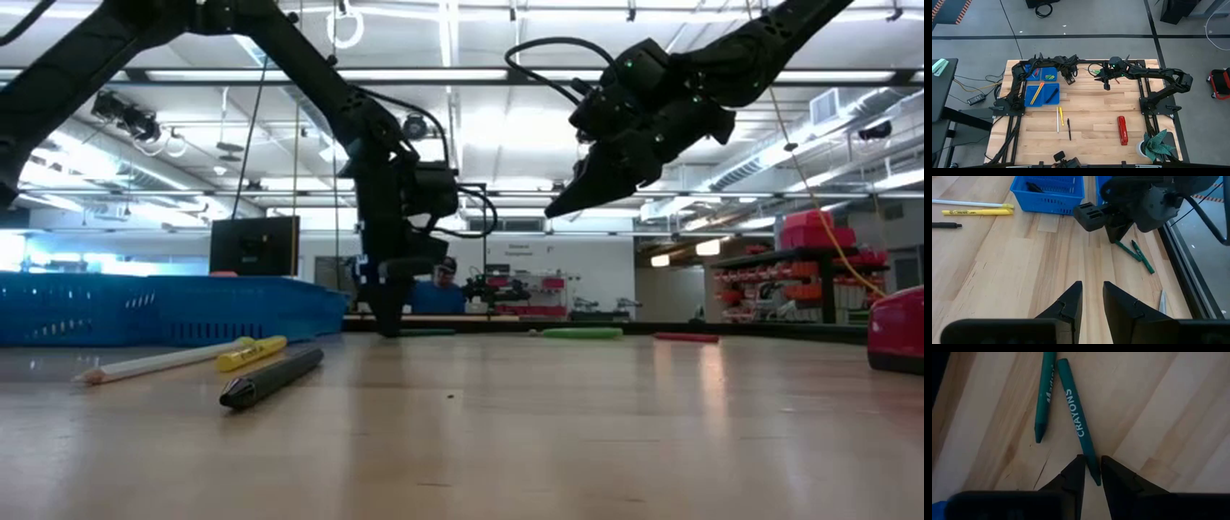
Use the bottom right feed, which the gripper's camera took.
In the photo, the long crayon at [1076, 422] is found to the left of the gripper.
